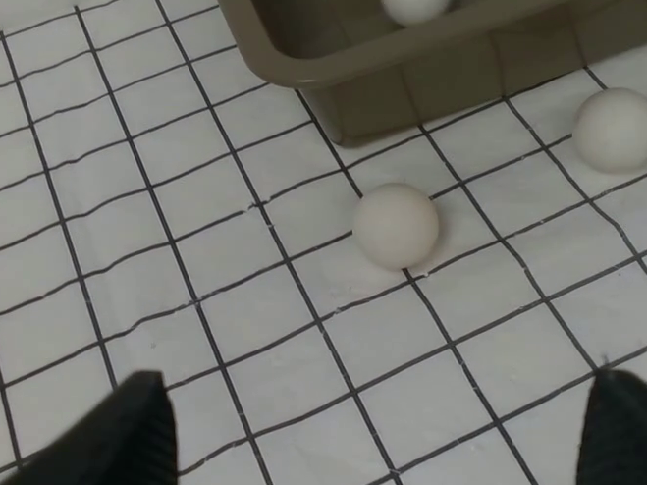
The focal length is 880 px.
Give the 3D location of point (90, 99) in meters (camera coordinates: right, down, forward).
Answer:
(-0.135, -0.083, 0.519)

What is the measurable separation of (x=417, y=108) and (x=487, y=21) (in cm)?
7.8

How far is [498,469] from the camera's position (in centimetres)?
36.1

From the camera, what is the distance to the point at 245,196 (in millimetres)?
460

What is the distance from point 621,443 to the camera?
0.102 meters

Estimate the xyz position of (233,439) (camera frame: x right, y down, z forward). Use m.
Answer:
(-0.039, 0.084, 0.385)

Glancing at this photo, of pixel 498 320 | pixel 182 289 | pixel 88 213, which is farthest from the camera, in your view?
pixel 88 213

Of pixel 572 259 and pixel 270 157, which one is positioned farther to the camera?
pixel 270 157

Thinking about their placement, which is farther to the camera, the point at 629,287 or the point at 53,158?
the point at 53,158

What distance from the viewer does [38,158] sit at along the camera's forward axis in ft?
1.630

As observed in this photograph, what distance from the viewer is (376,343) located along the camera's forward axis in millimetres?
401

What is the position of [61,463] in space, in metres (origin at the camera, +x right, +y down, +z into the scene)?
(-0.026, 0.022, 0.091)

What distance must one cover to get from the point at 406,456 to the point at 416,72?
0.176m

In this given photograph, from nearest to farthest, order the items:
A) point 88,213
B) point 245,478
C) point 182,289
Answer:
point 245,478
point 182,289
point 88,213

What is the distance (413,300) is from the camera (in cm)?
41.1

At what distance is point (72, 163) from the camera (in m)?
0.491

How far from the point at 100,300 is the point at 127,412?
34.6cm

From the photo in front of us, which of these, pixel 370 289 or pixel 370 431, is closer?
pixel 370 431

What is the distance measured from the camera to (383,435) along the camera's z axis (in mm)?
376

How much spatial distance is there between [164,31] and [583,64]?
9.86 inches

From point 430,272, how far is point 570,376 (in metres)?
0.080

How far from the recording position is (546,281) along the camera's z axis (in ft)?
1.334

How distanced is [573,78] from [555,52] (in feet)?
0.109
